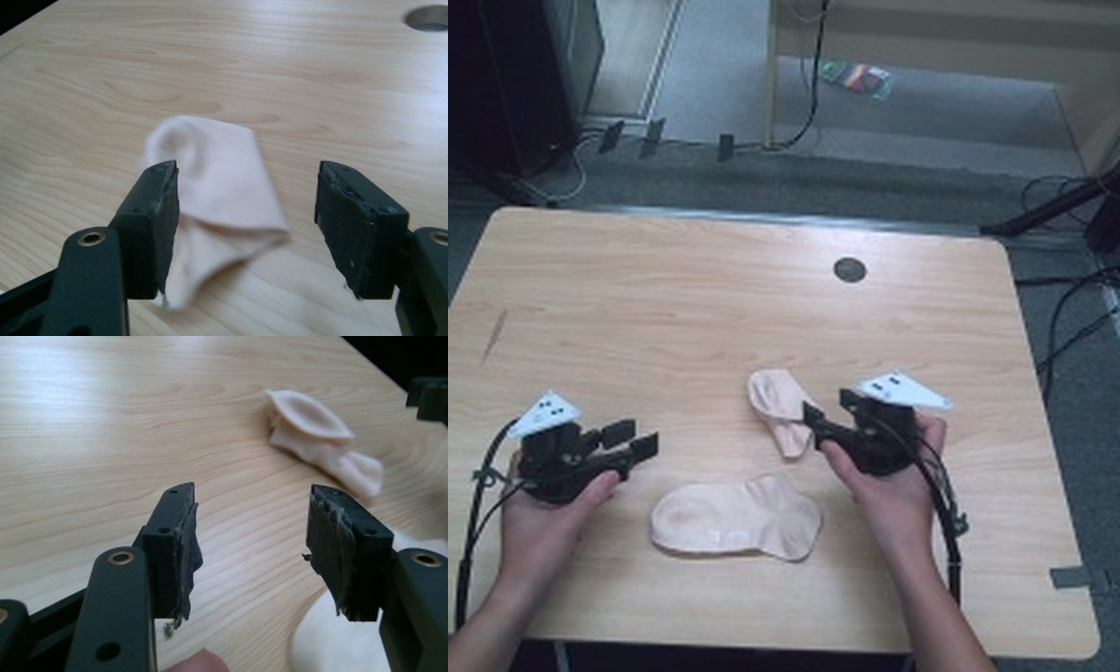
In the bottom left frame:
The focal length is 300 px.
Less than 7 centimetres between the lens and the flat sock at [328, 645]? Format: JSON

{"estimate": false}

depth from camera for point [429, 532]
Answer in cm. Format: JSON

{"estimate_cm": 25.3}

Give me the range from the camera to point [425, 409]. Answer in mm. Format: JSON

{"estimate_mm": 208}

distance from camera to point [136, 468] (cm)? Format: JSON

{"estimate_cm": 17.0}

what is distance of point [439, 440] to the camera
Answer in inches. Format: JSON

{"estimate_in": 16.3}

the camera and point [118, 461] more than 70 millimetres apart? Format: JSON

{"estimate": true}

